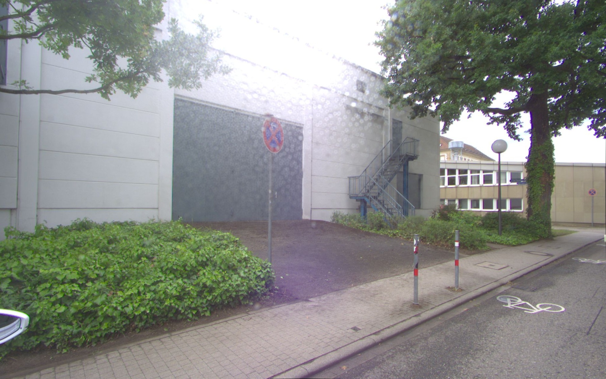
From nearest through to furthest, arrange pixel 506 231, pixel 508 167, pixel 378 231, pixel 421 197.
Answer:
1. pixel 378 231
2. pixel 506 231
3. pixel 421 197
4. pixel 508 167

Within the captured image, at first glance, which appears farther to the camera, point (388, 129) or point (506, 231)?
point (388, 129)

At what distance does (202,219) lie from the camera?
11.2 meters

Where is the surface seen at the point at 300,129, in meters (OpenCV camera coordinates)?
(-0.13, -2.91, 14.33)

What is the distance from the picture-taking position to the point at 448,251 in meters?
9.39

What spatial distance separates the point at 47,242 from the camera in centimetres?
457

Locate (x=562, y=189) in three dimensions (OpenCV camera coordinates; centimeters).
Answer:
(2267, -53, 2713)

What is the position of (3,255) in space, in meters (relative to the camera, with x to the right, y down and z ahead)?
(-3.54, 0.68, 3.66)

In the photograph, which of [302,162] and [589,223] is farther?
[589,223]

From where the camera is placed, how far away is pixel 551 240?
515 inches

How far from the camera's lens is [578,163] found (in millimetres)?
26324

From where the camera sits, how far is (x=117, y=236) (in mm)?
5255

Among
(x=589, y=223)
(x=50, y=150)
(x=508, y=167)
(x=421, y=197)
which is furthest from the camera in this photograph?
(x=508, y=167)

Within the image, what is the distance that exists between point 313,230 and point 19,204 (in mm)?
8357

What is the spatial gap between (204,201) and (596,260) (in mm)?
12570

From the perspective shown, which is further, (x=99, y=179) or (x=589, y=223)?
(x=589, y=223)

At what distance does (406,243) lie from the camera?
395 inches

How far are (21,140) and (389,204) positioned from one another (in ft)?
44.6

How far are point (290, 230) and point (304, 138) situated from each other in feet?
17.0

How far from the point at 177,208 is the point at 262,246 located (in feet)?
14.0

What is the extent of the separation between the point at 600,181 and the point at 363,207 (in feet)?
76.6

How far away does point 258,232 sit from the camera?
9.70 meters

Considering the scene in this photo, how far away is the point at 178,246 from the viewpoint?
5094mm
